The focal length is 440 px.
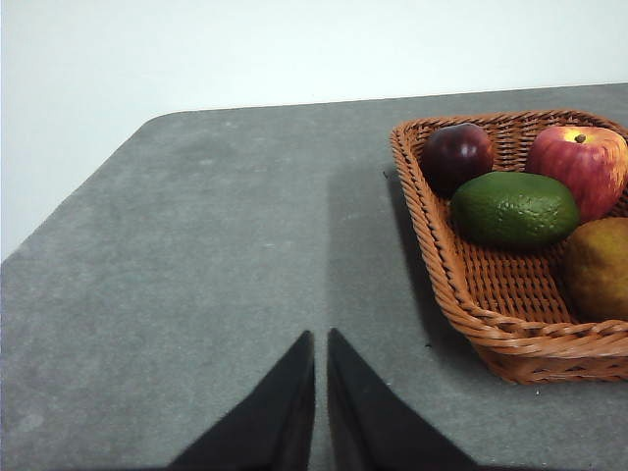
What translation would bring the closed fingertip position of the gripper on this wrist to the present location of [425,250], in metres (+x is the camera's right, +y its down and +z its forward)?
(0.059, -0.021, 0.133)

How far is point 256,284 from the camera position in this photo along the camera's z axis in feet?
1.086

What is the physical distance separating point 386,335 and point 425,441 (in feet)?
0.693

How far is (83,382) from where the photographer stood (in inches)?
10.37

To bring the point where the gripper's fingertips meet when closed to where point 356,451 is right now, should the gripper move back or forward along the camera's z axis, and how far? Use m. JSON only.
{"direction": "back", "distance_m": 0.045}

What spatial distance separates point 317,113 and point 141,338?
47.2cm

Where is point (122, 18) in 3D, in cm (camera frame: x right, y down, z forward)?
(-28.7, -31.4, 64.5)

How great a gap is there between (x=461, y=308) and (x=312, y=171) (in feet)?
1.024

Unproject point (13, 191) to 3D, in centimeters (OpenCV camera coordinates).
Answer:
(-53.9, -7.8, 78.3)

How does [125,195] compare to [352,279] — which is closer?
[352,279]

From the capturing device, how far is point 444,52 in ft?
2.204

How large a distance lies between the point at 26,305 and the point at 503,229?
0.342 m

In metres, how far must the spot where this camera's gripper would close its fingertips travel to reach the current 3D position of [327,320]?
0.174

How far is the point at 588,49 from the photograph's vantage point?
2.205 ft

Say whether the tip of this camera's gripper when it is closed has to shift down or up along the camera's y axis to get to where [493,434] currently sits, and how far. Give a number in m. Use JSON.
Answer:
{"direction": "down", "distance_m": 0.068}

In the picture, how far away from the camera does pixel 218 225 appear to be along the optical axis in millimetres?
407

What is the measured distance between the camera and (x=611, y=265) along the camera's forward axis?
0.782 feet

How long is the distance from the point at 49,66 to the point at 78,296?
51.5 cm

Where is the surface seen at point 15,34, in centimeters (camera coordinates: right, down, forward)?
(-45.0, -29.6, 65.2)

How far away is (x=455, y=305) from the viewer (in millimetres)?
211

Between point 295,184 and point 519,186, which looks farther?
point 295,184

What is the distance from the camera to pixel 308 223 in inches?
15.79

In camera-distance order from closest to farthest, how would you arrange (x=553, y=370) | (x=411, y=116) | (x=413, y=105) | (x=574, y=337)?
(x=574, y=337) < (x=553, y=370) < (x=411, y=116) < (x=413, y=105)

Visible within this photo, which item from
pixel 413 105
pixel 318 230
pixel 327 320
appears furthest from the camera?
pixel 413 105

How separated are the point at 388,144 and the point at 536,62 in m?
0.317

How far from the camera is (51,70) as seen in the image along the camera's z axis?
681 millimetres

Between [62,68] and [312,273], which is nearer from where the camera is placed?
[312,273]
